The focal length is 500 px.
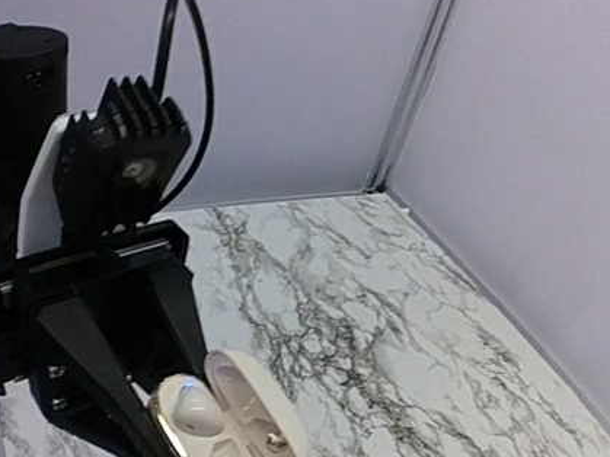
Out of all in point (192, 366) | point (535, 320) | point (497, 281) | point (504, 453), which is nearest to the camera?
point (192, 366)

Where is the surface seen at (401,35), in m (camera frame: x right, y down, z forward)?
(0.172, -0.347, 0.847)

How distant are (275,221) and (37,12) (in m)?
0.465

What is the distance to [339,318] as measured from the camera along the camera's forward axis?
64.4 cm

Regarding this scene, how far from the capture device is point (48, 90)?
0.662 ft

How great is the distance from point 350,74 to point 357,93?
45 mm

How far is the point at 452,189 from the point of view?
0.869m

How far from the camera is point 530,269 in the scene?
29.05 inches

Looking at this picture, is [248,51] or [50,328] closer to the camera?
[50,328]

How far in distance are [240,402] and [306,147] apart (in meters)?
0.752

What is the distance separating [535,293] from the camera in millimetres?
732

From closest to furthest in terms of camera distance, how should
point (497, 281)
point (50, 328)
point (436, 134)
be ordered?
point (50, 328), point (497, 281), point (436, 134)

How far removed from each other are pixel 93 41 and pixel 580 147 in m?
0.683

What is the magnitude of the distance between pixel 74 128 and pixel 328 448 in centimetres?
43.5

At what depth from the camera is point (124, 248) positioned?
206 mm

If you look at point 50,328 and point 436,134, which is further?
point 436,134

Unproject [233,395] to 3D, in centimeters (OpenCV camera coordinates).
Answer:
(-2.5, 5.8, 16.8)

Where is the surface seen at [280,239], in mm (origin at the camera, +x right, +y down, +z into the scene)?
(-37, 16, 750)

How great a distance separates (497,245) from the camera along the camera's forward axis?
0.792 m

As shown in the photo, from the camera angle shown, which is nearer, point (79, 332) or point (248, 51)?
point (79, 332)

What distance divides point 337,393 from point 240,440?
15.78 inches

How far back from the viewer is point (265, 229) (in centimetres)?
76.2

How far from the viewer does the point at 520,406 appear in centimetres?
59.0
